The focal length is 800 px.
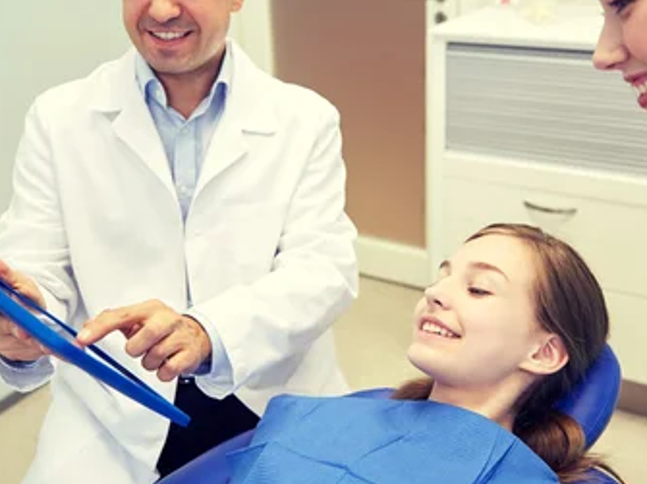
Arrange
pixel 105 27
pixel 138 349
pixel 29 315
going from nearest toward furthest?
pixel 29 315 → pixel 138 349 → pixel 105 27

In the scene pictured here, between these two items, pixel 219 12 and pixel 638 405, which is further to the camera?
pixel 638 405

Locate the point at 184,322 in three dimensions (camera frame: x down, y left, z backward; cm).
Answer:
(11, 19, -114)

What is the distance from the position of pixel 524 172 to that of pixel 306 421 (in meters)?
1.24

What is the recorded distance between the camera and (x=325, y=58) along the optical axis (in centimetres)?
284

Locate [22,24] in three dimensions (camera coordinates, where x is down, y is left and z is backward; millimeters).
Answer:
(-585, 806, -2149)

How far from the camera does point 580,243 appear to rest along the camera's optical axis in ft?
6.89

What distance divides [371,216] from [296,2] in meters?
0.83

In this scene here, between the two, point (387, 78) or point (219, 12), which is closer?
point (219, 12)

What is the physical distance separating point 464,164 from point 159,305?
51.0 inches

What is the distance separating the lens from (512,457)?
981 millimetres

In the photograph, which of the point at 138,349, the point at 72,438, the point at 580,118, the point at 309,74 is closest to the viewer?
the point at 138,349

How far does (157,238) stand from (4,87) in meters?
1.05

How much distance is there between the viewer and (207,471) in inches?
43.9

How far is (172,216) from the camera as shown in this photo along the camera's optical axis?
1.35 meters

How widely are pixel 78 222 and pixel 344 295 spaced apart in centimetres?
46

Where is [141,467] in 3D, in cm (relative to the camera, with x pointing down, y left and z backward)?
(35, 28, -129)

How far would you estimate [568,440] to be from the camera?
1.08 m

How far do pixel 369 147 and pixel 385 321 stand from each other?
0.63 meters

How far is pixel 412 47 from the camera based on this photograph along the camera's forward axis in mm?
2651

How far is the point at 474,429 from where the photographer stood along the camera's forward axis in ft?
3.33

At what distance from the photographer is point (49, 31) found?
7.33 ft

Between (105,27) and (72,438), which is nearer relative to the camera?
(72,438)
